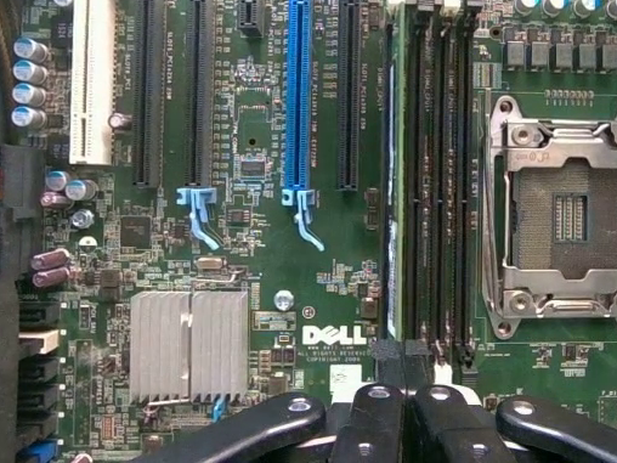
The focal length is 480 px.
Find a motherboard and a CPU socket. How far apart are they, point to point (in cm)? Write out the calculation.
Motherboard: at (340, 119), depth: about 20.1 cm
CPU socket: at (572, 232), depth: about 20.7 cm
Gap in the image plane: about 11.1 cm
Depth gap = 20.7 - 20.1 = 0.6 cm
Total distance = sqrt(gap in the image plane^2 + depth gap^2) = sqrt(11.1^2 + 0.6^2) = 11.1 cm
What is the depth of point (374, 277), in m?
0.20
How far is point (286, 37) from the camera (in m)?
0.20
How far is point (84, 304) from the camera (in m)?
0.20
